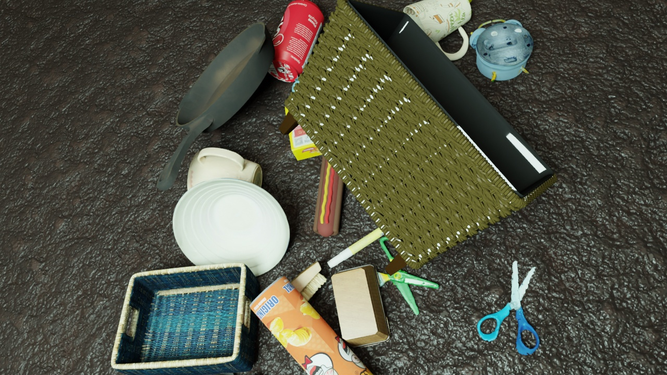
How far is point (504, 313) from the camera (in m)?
0.653
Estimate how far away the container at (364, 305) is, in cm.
67.2
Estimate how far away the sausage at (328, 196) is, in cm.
76.8
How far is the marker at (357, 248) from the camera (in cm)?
73.7
